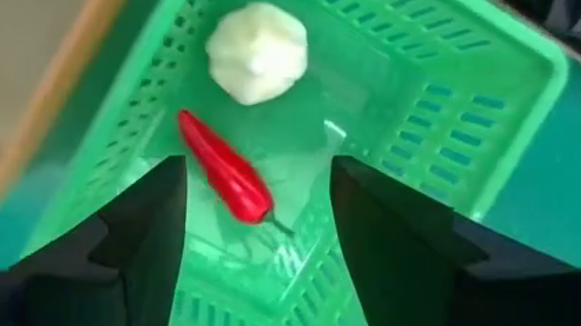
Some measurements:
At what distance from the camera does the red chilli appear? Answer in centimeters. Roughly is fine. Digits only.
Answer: 17
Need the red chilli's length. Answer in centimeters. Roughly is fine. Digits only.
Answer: 5
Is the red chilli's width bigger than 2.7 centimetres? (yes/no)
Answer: No
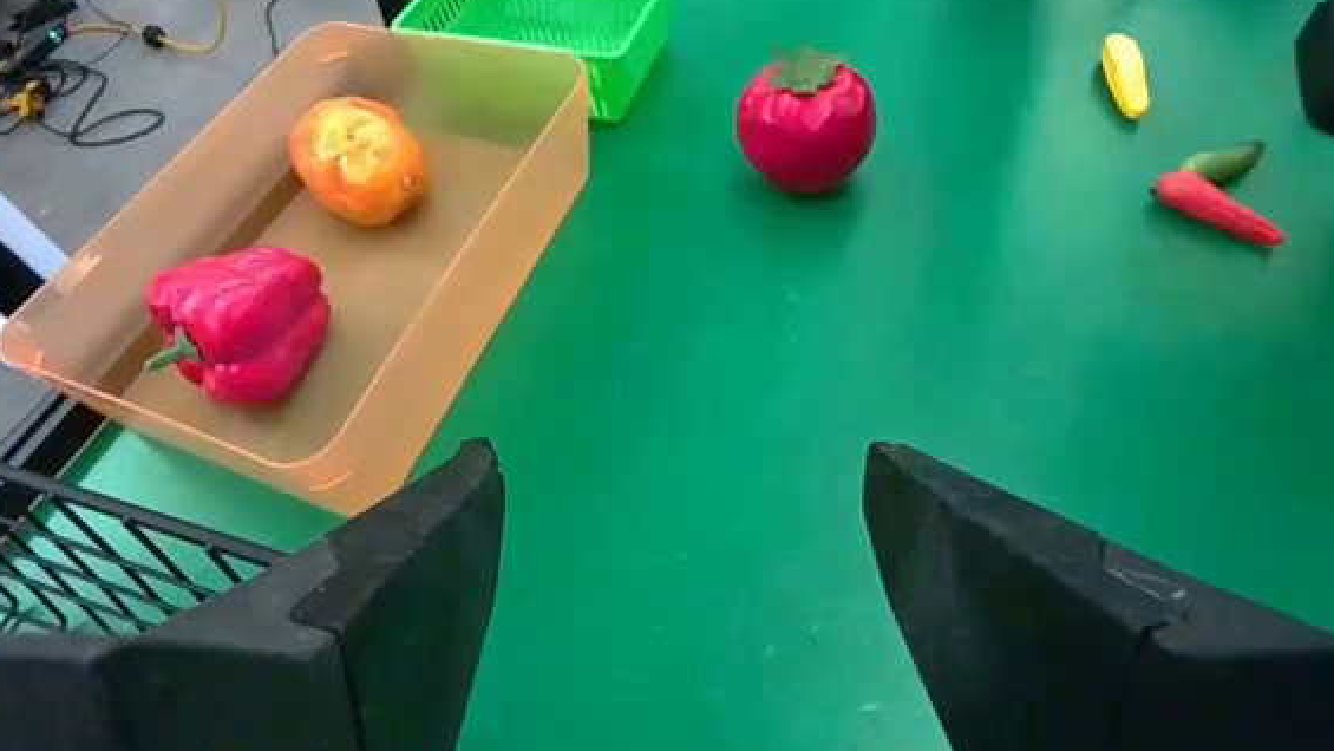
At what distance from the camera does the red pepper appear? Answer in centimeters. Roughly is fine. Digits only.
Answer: 33
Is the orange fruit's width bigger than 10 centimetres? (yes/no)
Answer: No
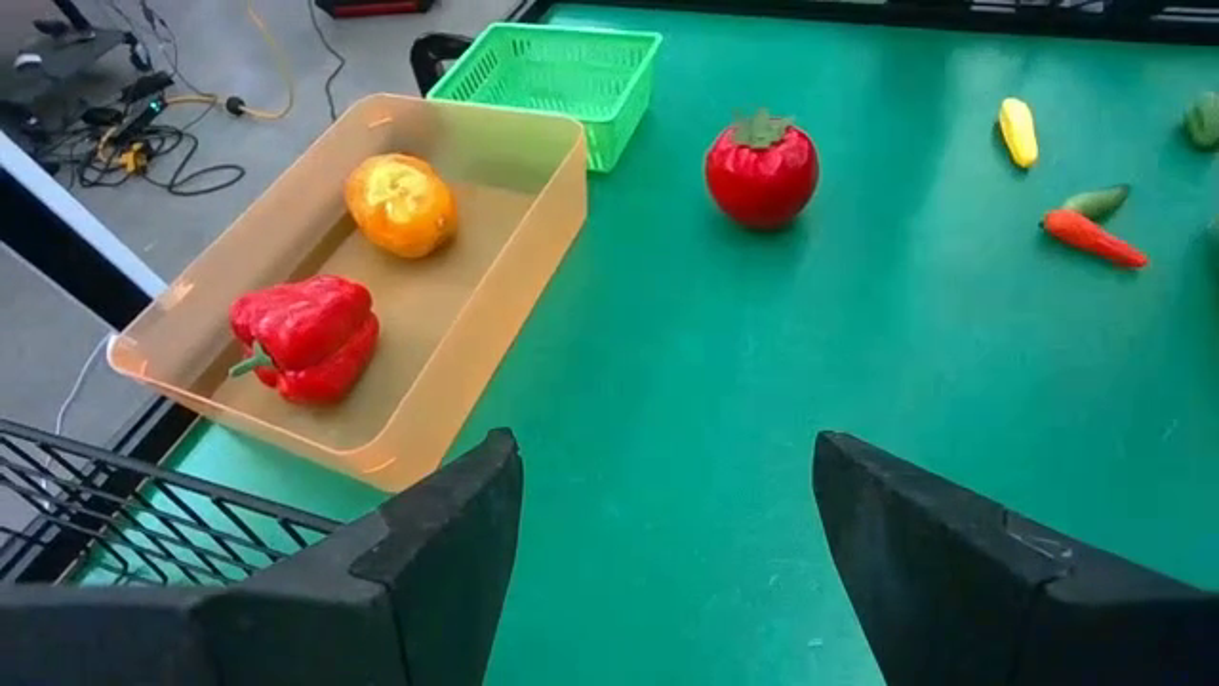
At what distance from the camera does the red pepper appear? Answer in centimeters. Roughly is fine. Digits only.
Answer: 33
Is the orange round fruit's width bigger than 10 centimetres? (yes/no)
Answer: No
